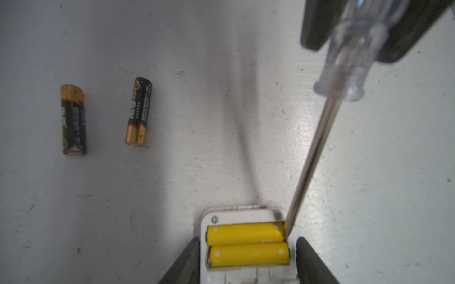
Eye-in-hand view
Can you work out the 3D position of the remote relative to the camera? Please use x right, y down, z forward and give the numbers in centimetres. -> (-0.1, 3.3, 9.3)
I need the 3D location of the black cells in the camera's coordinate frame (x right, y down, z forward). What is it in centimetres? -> (-6.8, -2.7, 10.2)
